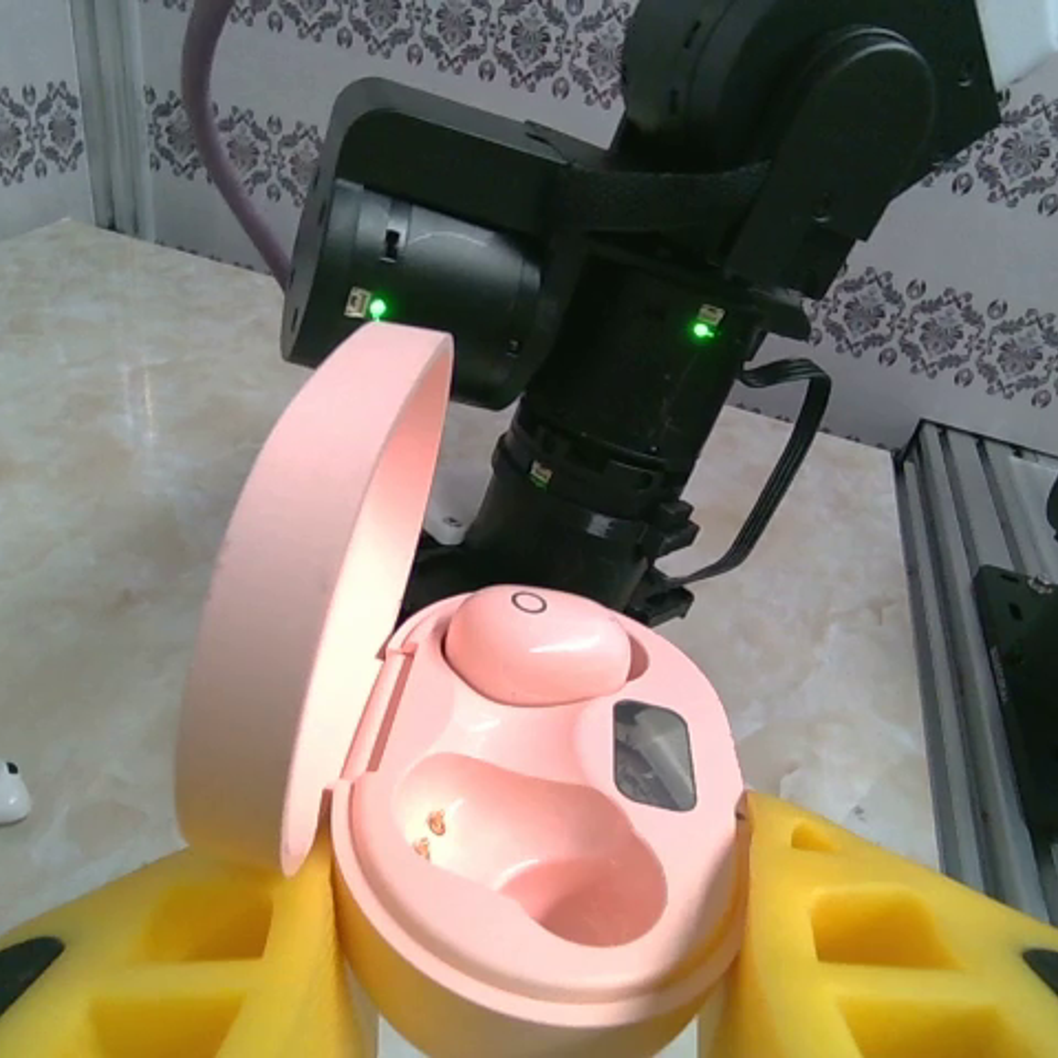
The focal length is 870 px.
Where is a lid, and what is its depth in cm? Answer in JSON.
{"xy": [322, 530], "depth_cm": 6.4}
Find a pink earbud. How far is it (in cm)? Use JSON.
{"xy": [525, 644], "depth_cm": 9.4}
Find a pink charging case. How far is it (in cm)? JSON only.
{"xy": [514, 759], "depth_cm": 8.5}
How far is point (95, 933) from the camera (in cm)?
6.2
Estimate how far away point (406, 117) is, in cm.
18.6
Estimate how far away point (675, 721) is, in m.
0.094
